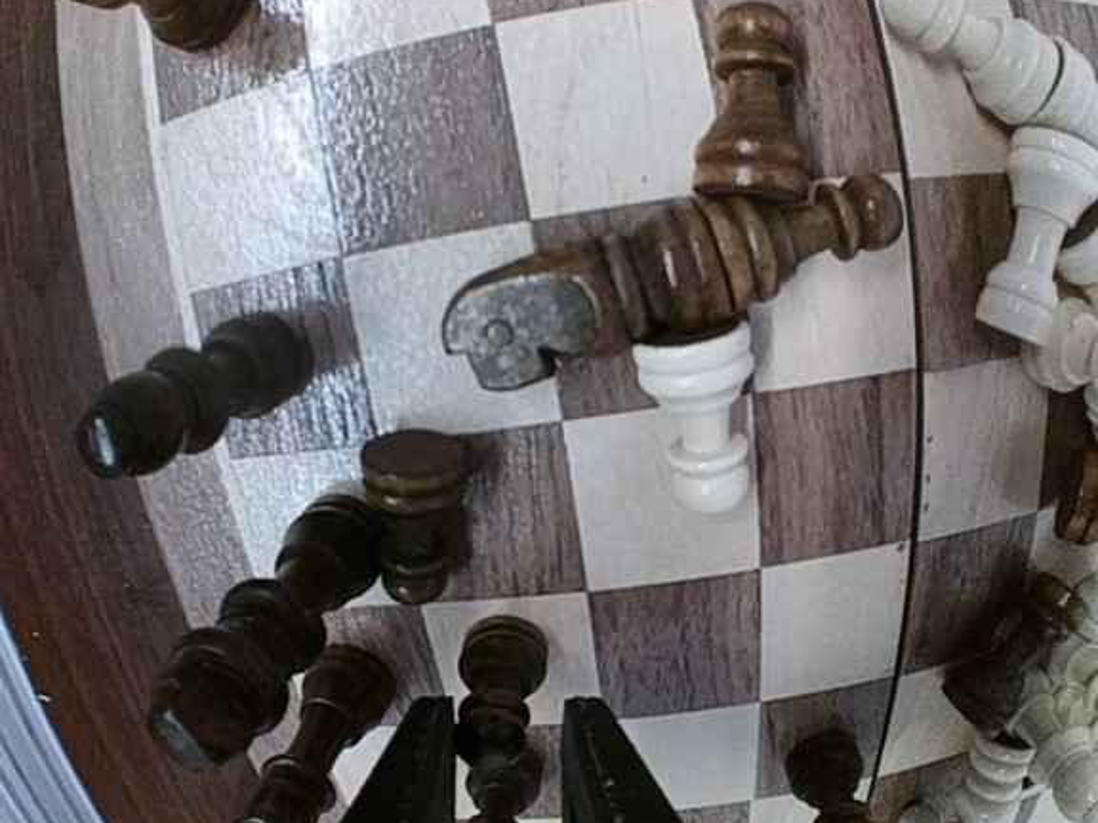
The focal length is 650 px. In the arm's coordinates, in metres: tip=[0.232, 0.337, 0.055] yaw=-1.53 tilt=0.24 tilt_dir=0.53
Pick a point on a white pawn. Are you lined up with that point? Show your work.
White pawn: pixel (698, 378)
Spot straight below the gripper: (508, 730)
Gap right in the picture ~ 0.025 m
Gap up in the picture ~ 0.056 m
Picture right, in the arm's axes = (cos(yaw), sin(yaw)) = (cos(-1.53), sin(-1.53)) = (0.041, -0.999)
Picture up, in the arm's axes = (-sin(yaw), cos(yaw)) = (0.999, 0.041)
Move = gap right * picture right + gap up * picture up = 0.025 * (0.041, -0.999) + 0.056 * (0.999, 0.041) = (0.057, -0.023) m
Goal = tip + move = (0.232, 0.337) + (0.057, -0.023) = (0.289, 0.314) m
Distance to move = sqrt(0.057**2 + (-0.023)**2) = 0.061 m
Lined up (within 0.02 m)? 0.061 >= 0.02, so no
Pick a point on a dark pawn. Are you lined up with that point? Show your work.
Dark pawn: pixel (168, 408)
Spot straight below the gripper: (508, 730)
Gap right in the picture ~ -0.038 m
Gap up in the picture ~ 0.056 m
Picture right, in the arm's axes = (cos(yaw), sin(yaw)) = (cos(-1.53), sin(-1.53)) = (0.041, -0.999)
Picture up, in the arm's axes = (-sin(yaw), cos(yaw)) = (0.999, 0.041)
Move = gap right * picture right + gap up * picture up = -0.038 * (0.041, -0.999) + 0.056 * (0.999, 0.041) = (0.054, 0.040) m
Goal = tip + move = (0.232, 0.337) + (0.054, 0.040) = (0.286, 0.377) m
Distance to move = sqrt(0.054**2 + 0.040**2) = 0.067 m
Lined up (within 0.02 m)? 0.067 >= 0.02, so no
